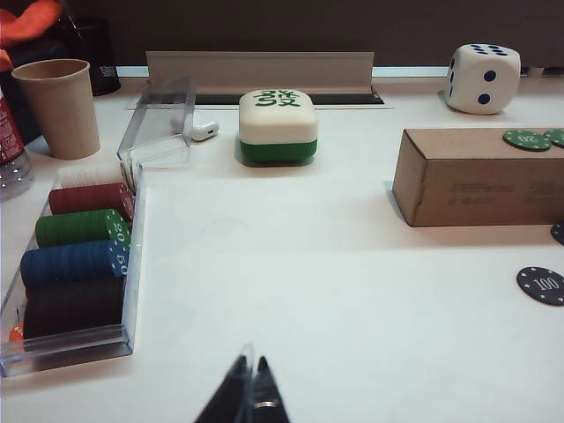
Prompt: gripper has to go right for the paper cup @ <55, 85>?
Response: no

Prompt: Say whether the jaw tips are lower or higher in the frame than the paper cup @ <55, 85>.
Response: lower

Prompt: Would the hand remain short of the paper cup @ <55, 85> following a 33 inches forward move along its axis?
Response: no

